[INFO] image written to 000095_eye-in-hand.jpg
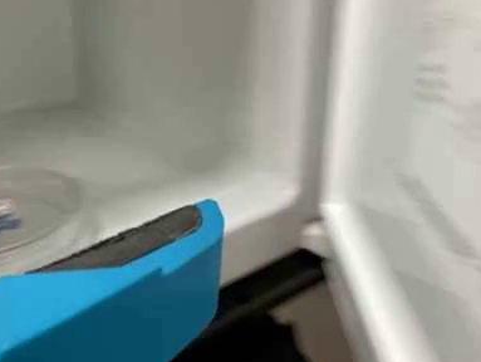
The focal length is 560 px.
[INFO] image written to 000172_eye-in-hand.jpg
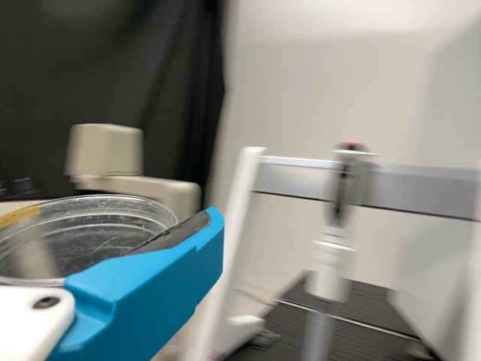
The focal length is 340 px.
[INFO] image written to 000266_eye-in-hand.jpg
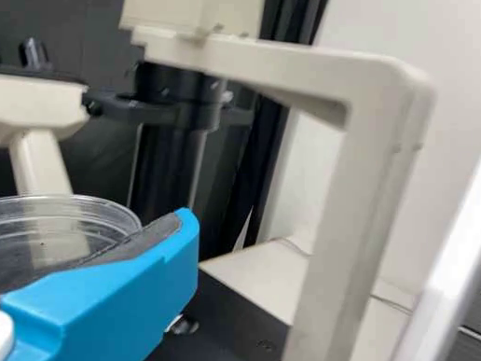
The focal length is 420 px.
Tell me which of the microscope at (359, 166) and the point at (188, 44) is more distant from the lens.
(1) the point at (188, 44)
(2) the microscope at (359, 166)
(1)
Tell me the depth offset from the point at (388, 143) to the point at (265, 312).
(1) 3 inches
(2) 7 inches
(2)
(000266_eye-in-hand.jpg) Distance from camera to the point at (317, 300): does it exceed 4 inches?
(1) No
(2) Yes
(2)
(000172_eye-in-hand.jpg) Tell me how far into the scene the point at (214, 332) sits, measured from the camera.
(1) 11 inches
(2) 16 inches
(2)
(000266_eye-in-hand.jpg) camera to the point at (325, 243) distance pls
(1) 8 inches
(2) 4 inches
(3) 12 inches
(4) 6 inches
(1)
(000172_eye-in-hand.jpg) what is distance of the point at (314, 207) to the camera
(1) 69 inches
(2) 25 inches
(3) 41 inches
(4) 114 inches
(3)
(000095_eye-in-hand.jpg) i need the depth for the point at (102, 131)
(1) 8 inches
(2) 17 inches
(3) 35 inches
(2)
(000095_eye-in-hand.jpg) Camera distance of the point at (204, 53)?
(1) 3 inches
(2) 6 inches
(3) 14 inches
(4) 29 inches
(3)
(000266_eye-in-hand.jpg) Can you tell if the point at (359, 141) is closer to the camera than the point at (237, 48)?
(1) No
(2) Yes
(2)
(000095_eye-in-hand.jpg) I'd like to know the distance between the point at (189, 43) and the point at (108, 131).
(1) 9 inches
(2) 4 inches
(2)
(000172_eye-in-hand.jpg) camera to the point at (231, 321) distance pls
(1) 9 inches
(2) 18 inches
(2)
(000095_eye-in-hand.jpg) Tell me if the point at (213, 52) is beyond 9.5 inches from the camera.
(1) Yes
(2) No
(1)
